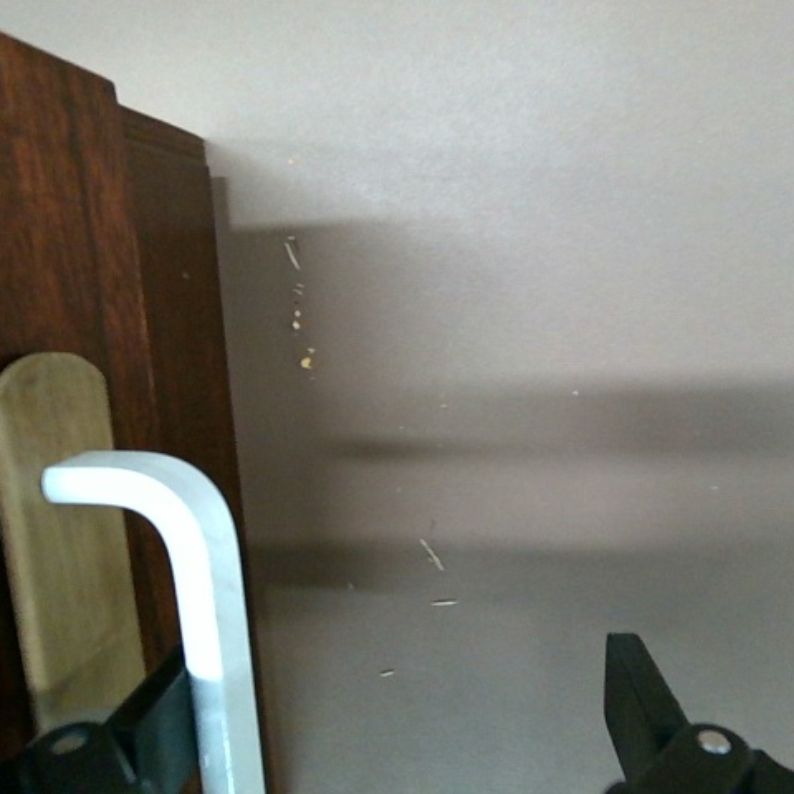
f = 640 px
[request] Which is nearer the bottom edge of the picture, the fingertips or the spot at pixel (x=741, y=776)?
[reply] The spot at pixel (x=741, y=776)
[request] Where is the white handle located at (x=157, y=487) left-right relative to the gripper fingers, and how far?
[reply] Left by 4.9 cm
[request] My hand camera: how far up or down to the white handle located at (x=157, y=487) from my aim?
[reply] Up by 4.9 cm
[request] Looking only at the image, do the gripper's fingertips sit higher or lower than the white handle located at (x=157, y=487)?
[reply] Lower
